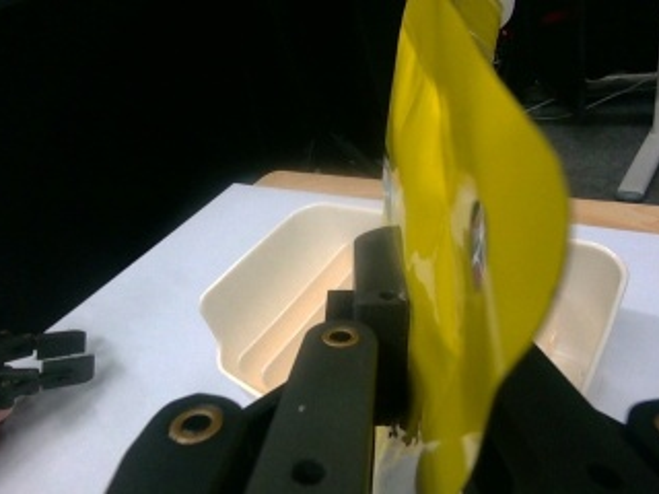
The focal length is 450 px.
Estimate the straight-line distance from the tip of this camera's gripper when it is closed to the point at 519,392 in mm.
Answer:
55

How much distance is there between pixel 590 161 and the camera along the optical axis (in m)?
1.545

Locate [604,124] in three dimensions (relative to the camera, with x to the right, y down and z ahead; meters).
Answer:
(1.075, -0.479, 1.696)

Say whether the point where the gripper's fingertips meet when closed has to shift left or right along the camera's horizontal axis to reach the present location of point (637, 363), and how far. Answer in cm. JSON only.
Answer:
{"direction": "right", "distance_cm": 17.5}

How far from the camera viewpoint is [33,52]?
2.838 ft

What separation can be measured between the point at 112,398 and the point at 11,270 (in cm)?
61.9

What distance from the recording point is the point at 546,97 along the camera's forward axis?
72.81 inches

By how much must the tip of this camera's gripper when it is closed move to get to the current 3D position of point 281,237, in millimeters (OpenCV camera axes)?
(-51, -14, 239)

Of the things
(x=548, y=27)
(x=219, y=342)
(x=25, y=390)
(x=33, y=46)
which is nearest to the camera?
(x=219, y=342)

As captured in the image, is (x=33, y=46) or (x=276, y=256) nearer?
(x=276, y=256)

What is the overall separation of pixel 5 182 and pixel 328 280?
31.02 inches

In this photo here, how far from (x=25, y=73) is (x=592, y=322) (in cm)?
101.2

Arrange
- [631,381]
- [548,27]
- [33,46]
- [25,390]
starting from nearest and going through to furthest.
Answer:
[631,381] → [25,390] → [33,46] → [548,27]

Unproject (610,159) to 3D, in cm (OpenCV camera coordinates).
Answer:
(97.8, -30.5, 150.9)

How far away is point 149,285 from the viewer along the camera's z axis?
53.3 cm

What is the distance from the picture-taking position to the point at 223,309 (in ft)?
1.046

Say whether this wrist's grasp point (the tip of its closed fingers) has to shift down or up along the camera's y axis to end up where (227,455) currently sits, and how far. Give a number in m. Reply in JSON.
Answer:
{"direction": "down", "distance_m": 0.019}

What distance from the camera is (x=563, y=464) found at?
0.160ft

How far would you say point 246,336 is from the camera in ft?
1.080

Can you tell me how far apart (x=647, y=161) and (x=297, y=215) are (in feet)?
4.869

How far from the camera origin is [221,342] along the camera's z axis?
317mm

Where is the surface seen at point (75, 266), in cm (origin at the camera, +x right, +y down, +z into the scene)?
(-52.5, 4.1, 94.4)

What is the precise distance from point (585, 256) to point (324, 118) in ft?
4.352

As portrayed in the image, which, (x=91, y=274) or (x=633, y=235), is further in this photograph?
(x=91, y=274)

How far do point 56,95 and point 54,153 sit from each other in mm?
113

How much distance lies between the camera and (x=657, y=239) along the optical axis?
335 mm

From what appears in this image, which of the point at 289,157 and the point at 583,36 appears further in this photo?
the point at 583,36
